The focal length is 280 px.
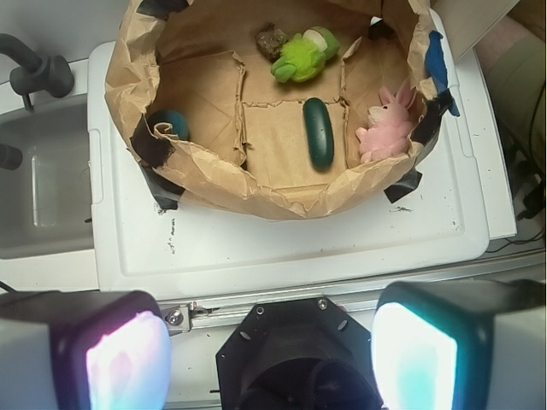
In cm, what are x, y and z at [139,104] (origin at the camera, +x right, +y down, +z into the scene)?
(-8.2, -7.2, 19.0)

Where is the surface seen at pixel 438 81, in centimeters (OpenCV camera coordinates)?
(12.0, -8.6, 18.0)

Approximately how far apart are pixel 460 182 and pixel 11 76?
1.747ft

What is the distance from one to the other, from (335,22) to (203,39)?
0.147m

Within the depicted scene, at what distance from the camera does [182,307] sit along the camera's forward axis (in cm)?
28.4

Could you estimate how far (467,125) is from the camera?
297 mm

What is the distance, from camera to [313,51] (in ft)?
0.902

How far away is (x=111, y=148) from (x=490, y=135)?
425mm

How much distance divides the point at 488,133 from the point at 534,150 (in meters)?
0.206

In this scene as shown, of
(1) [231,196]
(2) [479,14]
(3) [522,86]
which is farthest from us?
(3) [522,86]

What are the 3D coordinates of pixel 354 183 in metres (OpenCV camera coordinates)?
(0.058, -0.016, 0.173)

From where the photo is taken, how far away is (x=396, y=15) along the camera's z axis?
0.744 feet

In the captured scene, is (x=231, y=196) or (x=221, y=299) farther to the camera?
(x=221, y=299)

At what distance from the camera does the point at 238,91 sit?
299 millimetres

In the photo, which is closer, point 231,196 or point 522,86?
point 231,196

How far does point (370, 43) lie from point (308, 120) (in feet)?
0.407

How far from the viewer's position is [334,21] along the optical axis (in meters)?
0.300

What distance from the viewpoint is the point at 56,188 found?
341 millimetres

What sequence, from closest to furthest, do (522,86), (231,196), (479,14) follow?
(231,196) < (479,14) < (522,86)

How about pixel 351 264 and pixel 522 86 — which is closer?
pixel 351 264

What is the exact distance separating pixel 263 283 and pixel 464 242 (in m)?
0.214

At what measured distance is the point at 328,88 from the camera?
0.993 ft

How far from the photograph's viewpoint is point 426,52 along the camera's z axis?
0.189 metres
